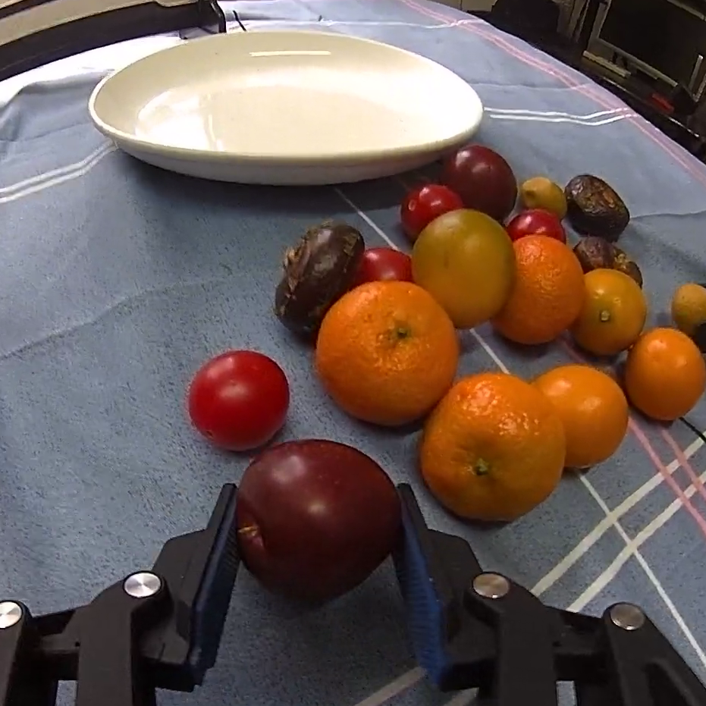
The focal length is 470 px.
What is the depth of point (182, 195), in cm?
22.1
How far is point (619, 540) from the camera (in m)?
0.13
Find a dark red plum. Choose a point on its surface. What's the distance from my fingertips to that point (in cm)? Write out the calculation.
Where the fingertips would meet: at (313, 504), depth ≈ 13.1 cm
Dark red plum: at (318, 518), depth ≈ 9.3 cm
Forward = object depth − fingertip depth = 9.3 − 13.1 = -3.8 cm
Right of the fingertips ≈ 0.1 cm
Down from the fingertips ≈ -0.7 cm
Total distance = √(forward² + right² + down²) = √((-3.8)² + 0.1² + (-0.7)²) = 3.9 cm
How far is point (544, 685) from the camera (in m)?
0.05
